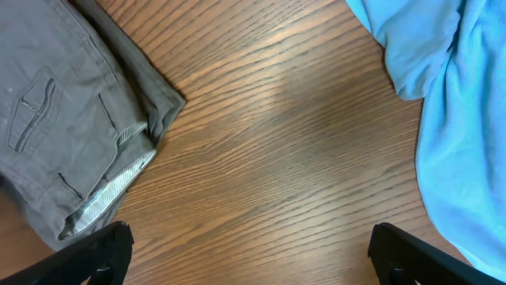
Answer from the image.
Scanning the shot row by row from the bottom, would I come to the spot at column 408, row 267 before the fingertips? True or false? True.
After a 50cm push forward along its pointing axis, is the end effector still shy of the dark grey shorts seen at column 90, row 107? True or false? False.
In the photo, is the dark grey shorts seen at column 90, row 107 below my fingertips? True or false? False.
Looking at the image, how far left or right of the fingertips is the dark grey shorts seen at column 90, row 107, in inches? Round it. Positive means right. -8
